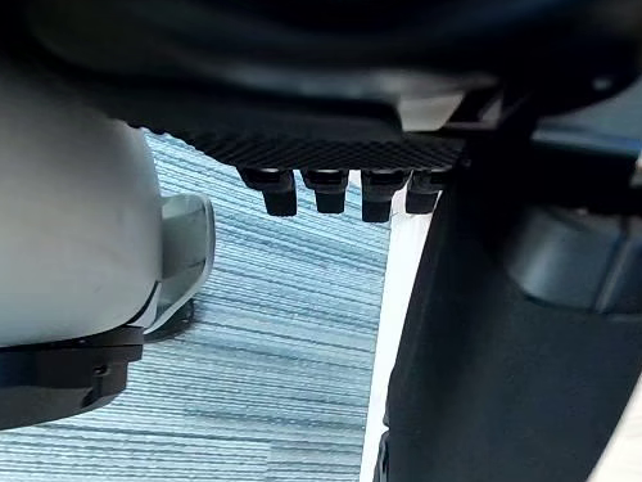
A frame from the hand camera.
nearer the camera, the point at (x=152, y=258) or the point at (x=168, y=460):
the point at (x=152, y=258)
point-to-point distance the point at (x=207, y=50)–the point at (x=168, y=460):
46.9cm
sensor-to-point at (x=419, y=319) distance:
6.1cm
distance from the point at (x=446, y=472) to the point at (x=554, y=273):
3.6cm
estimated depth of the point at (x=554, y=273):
4.3cm
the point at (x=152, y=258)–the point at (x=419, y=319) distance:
9.9cm
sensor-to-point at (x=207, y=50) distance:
5.2cm
